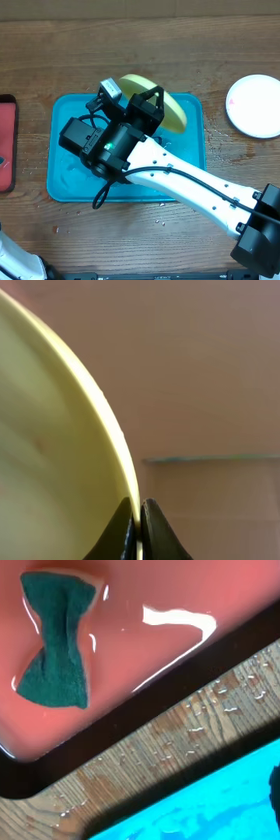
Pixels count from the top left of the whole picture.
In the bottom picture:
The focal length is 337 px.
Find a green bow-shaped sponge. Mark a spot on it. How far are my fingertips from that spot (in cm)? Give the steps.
Where the fingertips would meet: at (106, 773), depth ≈ 9.5 cm
Green bow-shaped sponge: at (58, 639), depth ≈ 21.4 cm
Forward = object depth − fingertip depth = 21.4 − 9.5 = 11.9 cm
Right of the fingertips ≈ -3.2 cm
Down from the fingertips ≈ -4.4 cm
Total distance = √(forward² + right² + down²) = √(11.9² + (-3.2)² + (-4.4)²) = 13.1 cm
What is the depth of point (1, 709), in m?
0.252
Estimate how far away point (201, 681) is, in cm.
22.1
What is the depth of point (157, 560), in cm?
22.2
